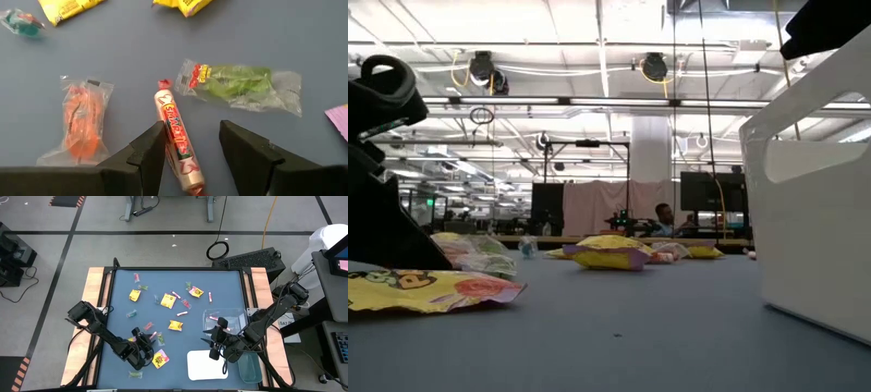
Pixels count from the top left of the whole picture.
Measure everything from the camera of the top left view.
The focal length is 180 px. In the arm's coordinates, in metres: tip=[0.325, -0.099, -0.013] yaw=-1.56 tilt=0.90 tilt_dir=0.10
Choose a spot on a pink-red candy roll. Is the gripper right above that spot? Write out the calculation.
Pink-red candy roll: pixel (176, 138)
Spot straight below the gripper: (191, 131)
Error right in the picture ≈ -0.008 m
Error up in the picture ≈ -0.007 m
Picture right, in the arm's axes = (cos(yaw), sin(yaw)) = (cos(-1.56), sin(-1.56)) = (0.011, -1.000)
Picture up, in the arm's axes = (-sin(yaw), cos(yaw)) = (1.000, 0.011)
Move = error right * picture right + error up * picture up = -0.008 * (0.011, -1.000) + (-0.007) * (1.000, 0.011) = (-0.007, 0.008) m
New position = tip + move = (0.325, -0.099) + (-0.007, 0.008) = (0.318, -0.091) m
Distance to move = sqrt((-0.007)^2 + 0.008^2) = 0.011 m
Lined up (within 0.02 m)? 0.011 < 0.02, so yes
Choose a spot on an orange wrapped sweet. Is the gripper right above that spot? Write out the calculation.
Orange wrapped sweet: pixel (80, 118)
Spot straight below the gripper: (191, 131)
Error right in the picture ≈ -0.070 m
Error up in the picture ≈ 0.008 m
Picture right, in the arm's axes = (cos(yaw), sin(yaw)) = (cos(-1.56), sin(-1.56)) = (0.011, -1.000)
Picture up, in the arm's axes = (-sin(yaw), cos(yaw)) = (1.000, 0.011)
Move = error right * picture right + error up * picture up = -0.070 * (0.011, -1.000) + 0.008 * (1.000, 0.011) = (0.007, 0.070) m
New position = tip + move = (0.325, -0.099) + (0.007, 0.070) = (0.332, -0.029) m
Distance to move = sqrt(0.007^2 + 0.070^2) = 0.070 m
Lined up (within 0.02 m)? 0.070 >= 0.02, so no
